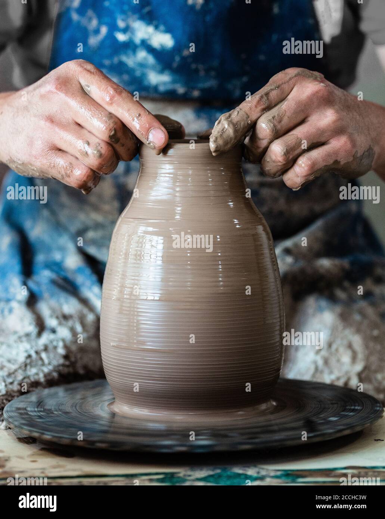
the clay vase located at (191, 289) span across (cm) ... 14.4
the clay vase located at (191, 289) longest dimension (cm) ... 22.0
the clay vase located at (191, 289) depth (from camera) (cm) ... 80.5
